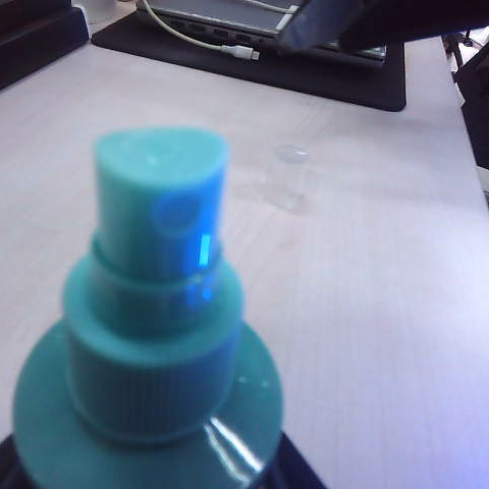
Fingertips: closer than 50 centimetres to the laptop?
yes
